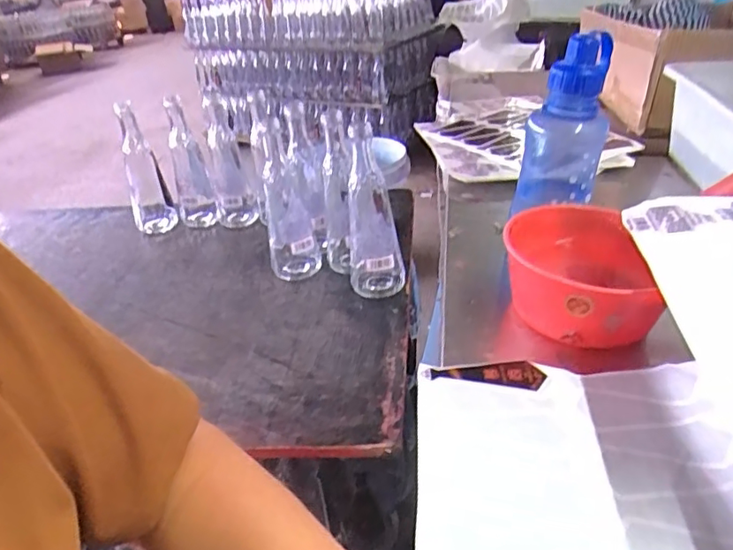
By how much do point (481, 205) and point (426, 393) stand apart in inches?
16.33

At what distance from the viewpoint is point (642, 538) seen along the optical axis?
37.5 centimetres

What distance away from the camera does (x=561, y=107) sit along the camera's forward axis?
63.7 cm

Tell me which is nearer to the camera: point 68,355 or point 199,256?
point 68,355

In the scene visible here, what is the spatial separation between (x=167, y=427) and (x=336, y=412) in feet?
0.892

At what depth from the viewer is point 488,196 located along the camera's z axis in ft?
2.748

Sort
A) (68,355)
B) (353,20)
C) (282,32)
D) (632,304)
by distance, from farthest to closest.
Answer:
1. (282,32)
2. (353,20)
3. (632,304)
4. (68,355)

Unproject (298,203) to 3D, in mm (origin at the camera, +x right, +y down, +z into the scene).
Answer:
(-88, -93, 733)

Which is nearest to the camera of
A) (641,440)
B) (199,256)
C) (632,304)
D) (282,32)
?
(641,440)

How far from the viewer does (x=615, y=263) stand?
0.662 metres

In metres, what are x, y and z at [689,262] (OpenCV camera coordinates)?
(0.293, -0.011, 0.512)

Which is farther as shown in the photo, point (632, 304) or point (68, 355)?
point (632, 304)

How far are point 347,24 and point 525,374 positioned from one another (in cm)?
199.2

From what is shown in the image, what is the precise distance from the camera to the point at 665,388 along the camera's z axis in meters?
0.493

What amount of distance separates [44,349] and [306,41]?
2.275 metres

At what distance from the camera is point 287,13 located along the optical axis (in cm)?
248.6

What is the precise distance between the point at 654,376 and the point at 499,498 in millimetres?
211

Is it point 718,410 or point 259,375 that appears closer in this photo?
point 718,410

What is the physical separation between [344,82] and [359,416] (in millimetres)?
2089

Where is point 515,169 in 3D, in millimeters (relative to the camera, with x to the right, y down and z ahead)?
(231, -164, 873)

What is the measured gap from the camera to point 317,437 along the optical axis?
1.726 ft

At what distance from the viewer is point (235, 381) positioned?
60.3cm

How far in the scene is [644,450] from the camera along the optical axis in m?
0.442
